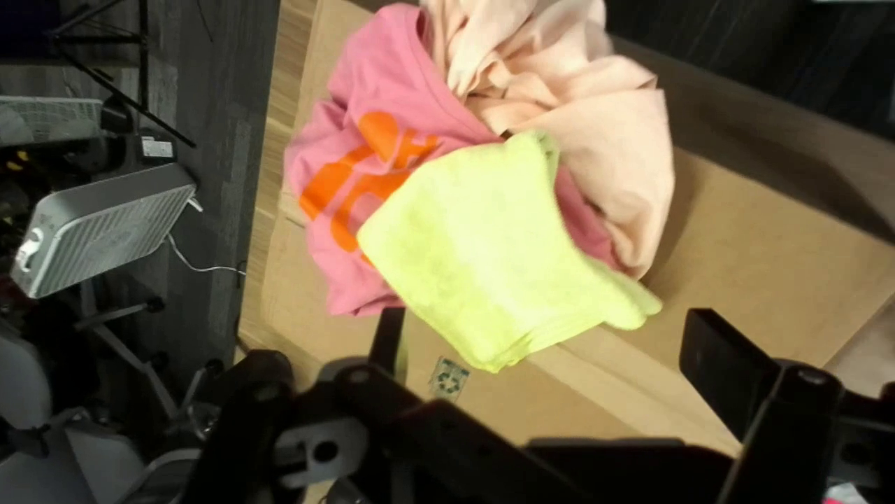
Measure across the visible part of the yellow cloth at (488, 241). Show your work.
True size ≈ 15.4 cm
Edges: (434, 160), (555, 343)
Size in the image = sqrt((555 - 434)^2 + (343 - 160)^2) = 219 px
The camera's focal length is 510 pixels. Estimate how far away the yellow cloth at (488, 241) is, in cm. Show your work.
Depth = focal length * true size / size in the image = 510 * 15.4 / 219 = 35.9 cm
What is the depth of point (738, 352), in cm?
12.9
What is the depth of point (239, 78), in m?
1.731
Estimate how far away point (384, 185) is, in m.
0.373
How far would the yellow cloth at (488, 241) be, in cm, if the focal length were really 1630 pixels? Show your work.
Depth = focal length * true size / size in the image = 1630 * 15.4 / 219 = 114.6 cm
